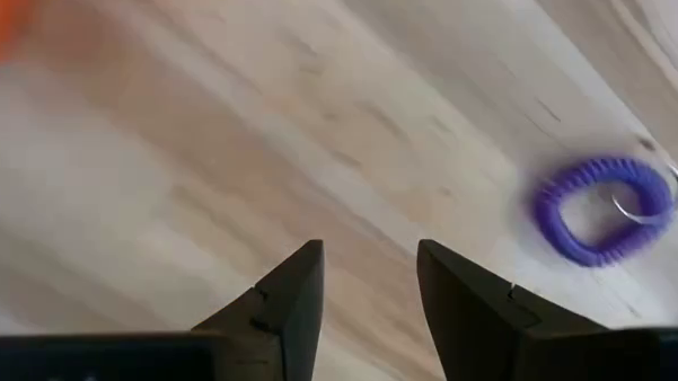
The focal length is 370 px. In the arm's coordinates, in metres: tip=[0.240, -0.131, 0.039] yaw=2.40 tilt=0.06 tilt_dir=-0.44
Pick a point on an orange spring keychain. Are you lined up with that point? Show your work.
Orange spring keychain: at (0, 17)
Going straight down, the gripper lands at: (371, 190)
Gap right in the picture ≈ -0.132 m
Gap up in the picture ≈ 0.067 m
Picture right, in the arm's axes = (cos(yaw), sin(yaw)) = (cos(2.40), sin(2.40)) = (-0.737, 0.675)
Picture up, in the arm's axes = (-sin(yaw), cos(yaw)) = (-0.675, -0.737)
Move = gap right × picture right + gap up × picture up = -0.132 × (-0.737, 0.675) + 0.067 × (-0.675, -0.737) = (0.052, -0.138) m
Goal = tip + move = (0.240, -0.131) + (0.052, -0.138) = (0.292, -0.269) m
Distance to move = √(0.052² + (-0.138)²) = 0.147 m
Lined up (within 0.02 m)? 0.147 ≥ 0.02, so no
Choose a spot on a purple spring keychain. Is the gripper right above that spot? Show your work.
Purple spring keychain: at (601, 169)
Going straight down, the gripper lands at: (371, 190)
Gap right in the picture ≈ 0.092 m
Gap up in the picture ≈ 0.012 m
Picture right, in the arm's axes = (cos(yaw), sin(yaw)) = (cos(2.40), sin(2.40)) = (-0.737, 0.675)
Picture up, in the arm's axes = (-sin(yaw), cos(yaw)) = (-0.675, -0.737)
Move = gap right × picture right + gap up × picture up = 0.092 × (-0.737, 0.675) + 0.012 × (-0.675, -0.737) = (-0.076, 0.053) m
Goal = tip + move = (0.240, -0.131) + (-0.076, 0.053) = (0.164, -0.078) m
Distance to move = √((-0.076)² + 0.053²) = 0.093 m
Lined up (within 0.02 m)? 0.093 ≥ 0.02, so no
